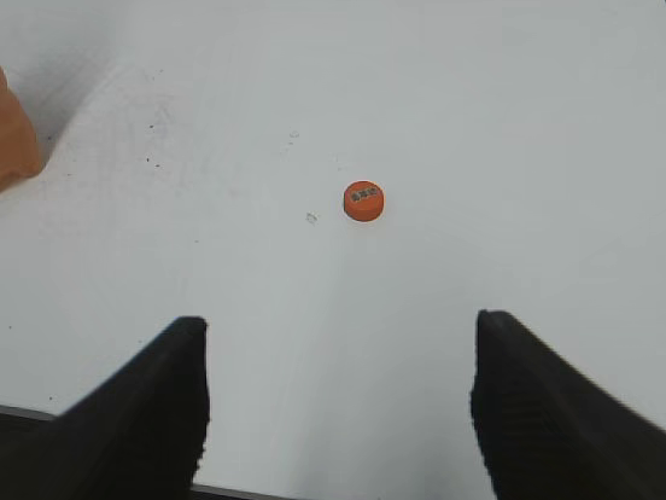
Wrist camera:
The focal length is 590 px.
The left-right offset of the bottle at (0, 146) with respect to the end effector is 22 cm left.
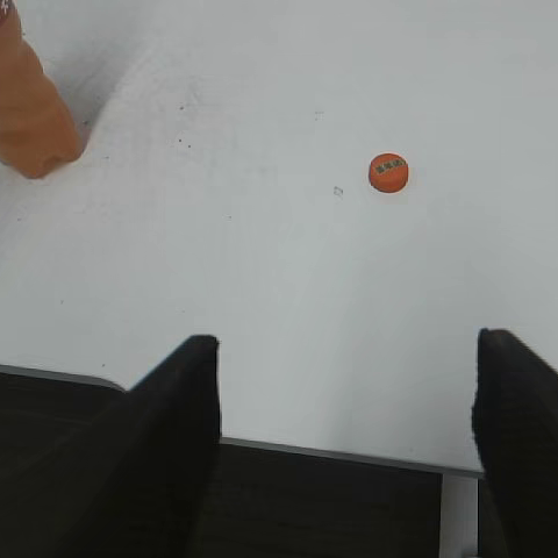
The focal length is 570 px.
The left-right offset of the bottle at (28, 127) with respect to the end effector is 21 cm left.
